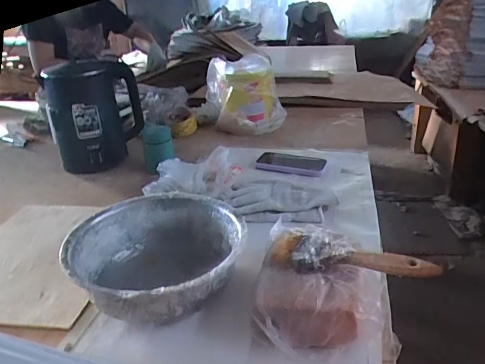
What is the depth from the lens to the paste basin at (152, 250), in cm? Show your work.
Opposite edges: (58, 253), (240, 253)
Actual size across the line of sight ≈ 23.5 cm
Size in the image = 240 - 58 = 182 px
Focal length ≈ 390 px
Depth = focal length · actual size / size in the image = 390 · 23.5 / 182 = 50.4 cm
